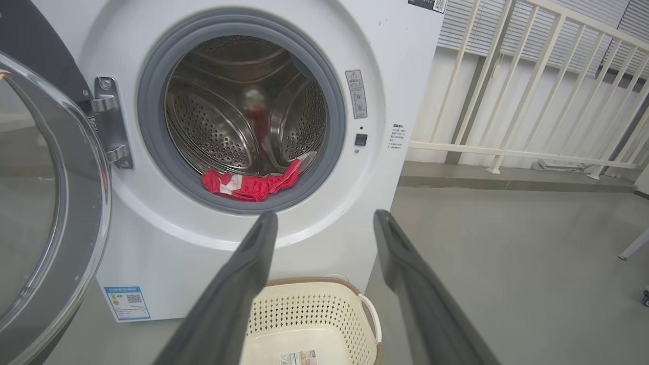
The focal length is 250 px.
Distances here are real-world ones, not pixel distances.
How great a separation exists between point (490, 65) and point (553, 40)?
304mm

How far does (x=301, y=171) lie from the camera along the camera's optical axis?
1.699 ft

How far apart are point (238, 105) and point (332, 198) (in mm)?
415

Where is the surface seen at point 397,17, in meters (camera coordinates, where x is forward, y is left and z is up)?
(0.361, -0.109, 0.247)

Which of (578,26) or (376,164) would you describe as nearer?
(376,164)

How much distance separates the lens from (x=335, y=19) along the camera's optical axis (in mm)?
355

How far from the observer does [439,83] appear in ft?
4.537

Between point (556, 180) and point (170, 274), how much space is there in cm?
204.4

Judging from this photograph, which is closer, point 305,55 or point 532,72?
point 305,55

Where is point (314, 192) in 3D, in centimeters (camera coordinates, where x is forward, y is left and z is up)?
(49.3, 1.9, -2.0)

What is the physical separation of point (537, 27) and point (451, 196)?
3.076 feet

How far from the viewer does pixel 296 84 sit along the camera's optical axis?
0.677 meters

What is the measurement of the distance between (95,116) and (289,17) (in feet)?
0.970

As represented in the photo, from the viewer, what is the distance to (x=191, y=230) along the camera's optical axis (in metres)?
0.467

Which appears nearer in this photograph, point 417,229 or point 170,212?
point 170,212

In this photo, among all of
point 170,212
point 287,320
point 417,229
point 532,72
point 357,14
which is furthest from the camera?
point 532,72

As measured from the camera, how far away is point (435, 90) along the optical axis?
1.397 metres

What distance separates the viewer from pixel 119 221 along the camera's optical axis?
41.0 centimetres

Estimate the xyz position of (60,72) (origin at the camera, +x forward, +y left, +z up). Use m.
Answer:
(0.254, 0.291, 0.121)

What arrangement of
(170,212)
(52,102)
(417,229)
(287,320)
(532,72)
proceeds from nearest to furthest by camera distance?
1. (52,102)
2. (170,212)
3. (287,320)
4. (417,229)
5. (532,72)

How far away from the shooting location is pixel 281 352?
52.6 centimetres

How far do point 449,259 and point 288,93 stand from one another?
0.768 m

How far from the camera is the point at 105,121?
0.342 m
